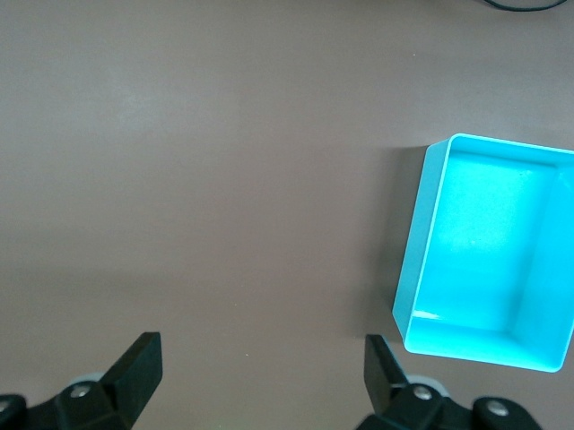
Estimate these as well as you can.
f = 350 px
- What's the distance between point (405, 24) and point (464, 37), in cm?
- Best guess: 9.3 cm.
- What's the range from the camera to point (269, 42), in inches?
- Point (269, 42) sits about 21.1 in away.
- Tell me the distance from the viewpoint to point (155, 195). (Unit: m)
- Looks like 0.573 m.
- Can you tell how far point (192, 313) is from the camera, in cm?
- Depth: 60.5 cm.
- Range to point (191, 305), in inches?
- Its depth is about 23.7 in.
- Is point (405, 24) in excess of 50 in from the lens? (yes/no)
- No
